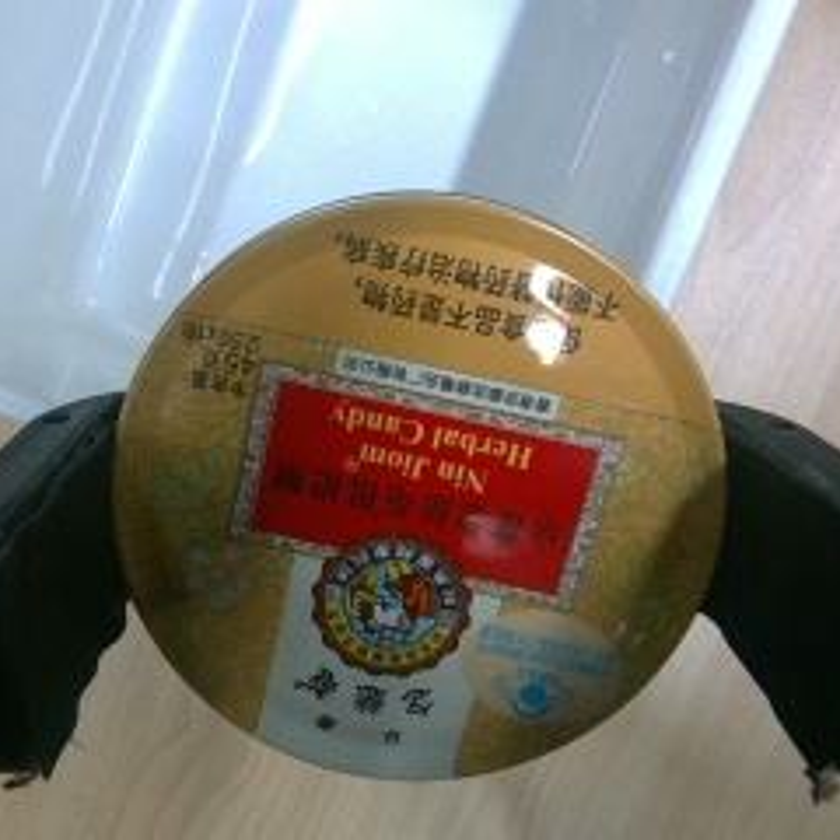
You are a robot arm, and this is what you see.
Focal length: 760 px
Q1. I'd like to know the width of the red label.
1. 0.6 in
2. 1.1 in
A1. 1

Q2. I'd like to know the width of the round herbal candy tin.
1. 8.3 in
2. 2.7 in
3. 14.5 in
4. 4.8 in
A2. 2

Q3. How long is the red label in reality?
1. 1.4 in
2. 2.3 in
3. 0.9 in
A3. 1

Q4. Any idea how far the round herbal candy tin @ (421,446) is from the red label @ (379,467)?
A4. 0.2 in.

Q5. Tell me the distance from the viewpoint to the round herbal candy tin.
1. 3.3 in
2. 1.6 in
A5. 1

